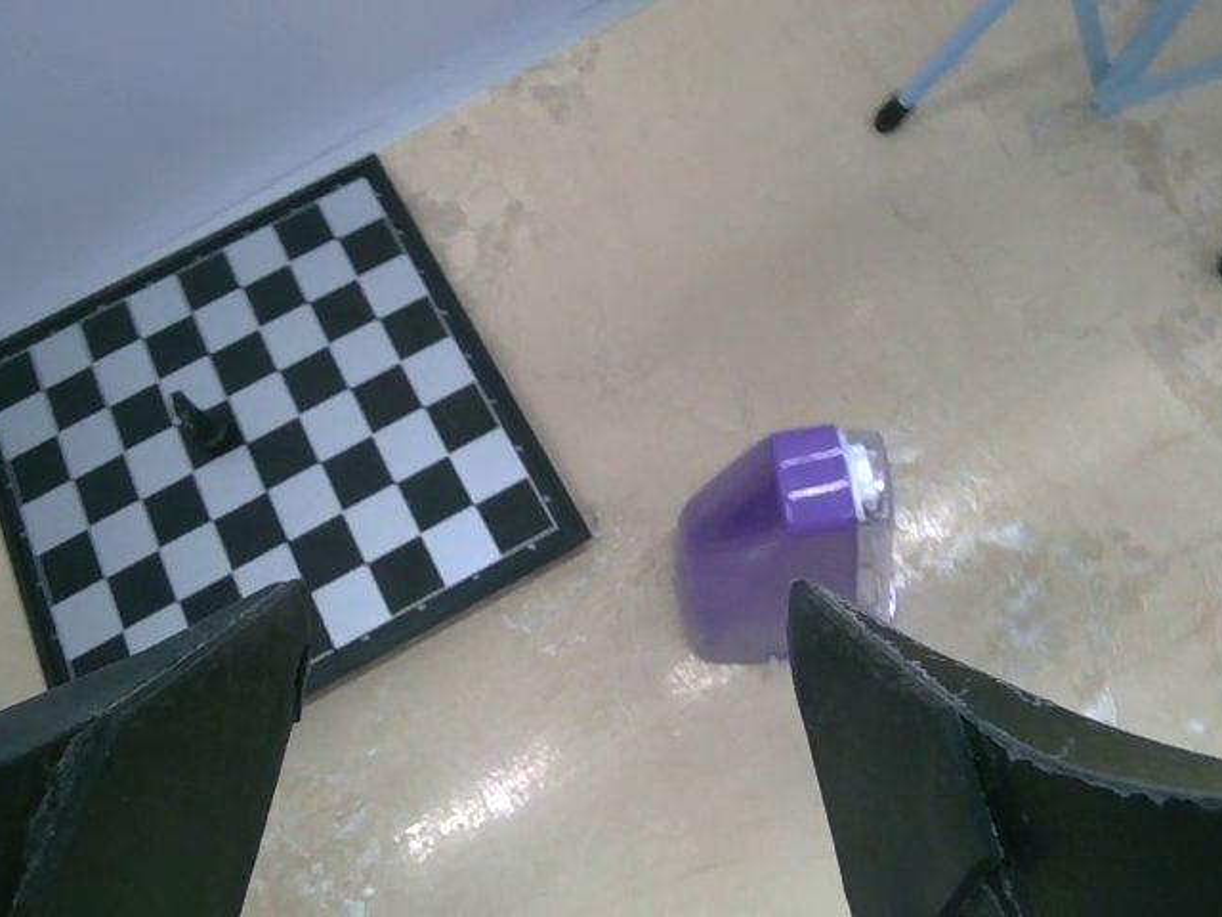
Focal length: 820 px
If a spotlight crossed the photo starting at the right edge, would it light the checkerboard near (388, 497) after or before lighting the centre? after
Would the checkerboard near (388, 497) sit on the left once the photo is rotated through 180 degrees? no
